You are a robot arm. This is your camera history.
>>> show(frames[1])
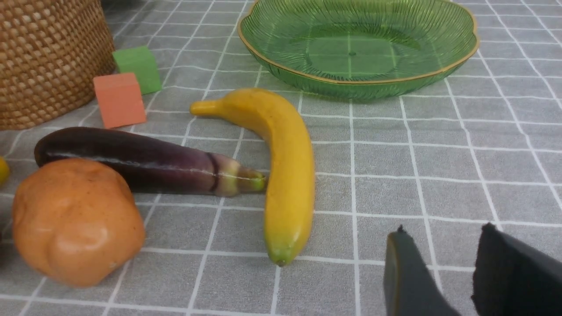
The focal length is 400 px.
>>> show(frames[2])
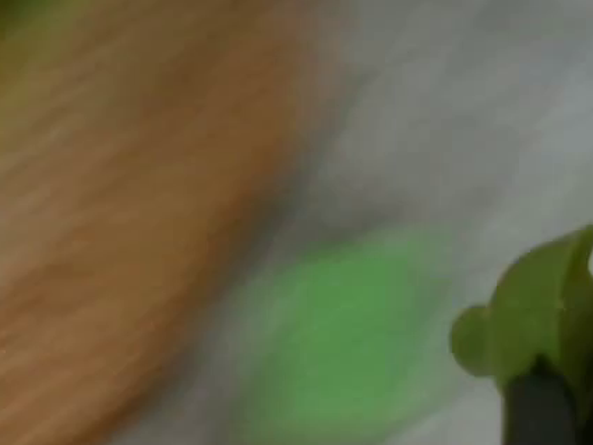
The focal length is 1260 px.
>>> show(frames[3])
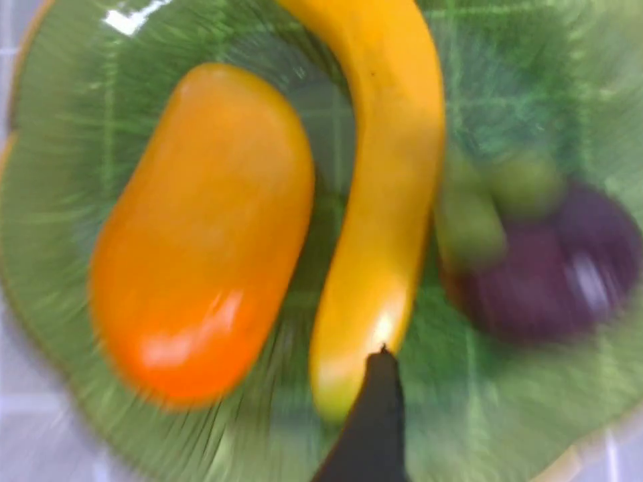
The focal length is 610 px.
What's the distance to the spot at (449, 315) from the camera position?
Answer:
approximately 23.5 centimeters
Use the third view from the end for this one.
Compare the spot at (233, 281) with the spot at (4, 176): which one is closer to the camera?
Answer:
the spot at (233, 281)
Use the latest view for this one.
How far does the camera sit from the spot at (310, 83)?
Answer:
approximately 25.6 centimeters
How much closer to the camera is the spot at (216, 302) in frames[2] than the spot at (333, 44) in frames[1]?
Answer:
14.2 centimeters
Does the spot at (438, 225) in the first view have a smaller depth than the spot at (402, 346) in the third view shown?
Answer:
no
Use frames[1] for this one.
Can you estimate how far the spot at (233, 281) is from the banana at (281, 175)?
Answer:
approximately 7.3 centimeters
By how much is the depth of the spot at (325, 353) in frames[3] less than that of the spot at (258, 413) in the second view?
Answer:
11.5 centimeters
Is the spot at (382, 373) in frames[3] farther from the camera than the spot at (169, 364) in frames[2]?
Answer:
no
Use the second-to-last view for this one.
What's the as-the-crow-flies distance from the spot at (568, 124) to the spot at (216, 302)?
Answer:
approximately 10.2 centimeters
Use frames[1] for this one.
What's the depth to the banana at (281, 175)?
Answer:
approximately 25.8 centimeters
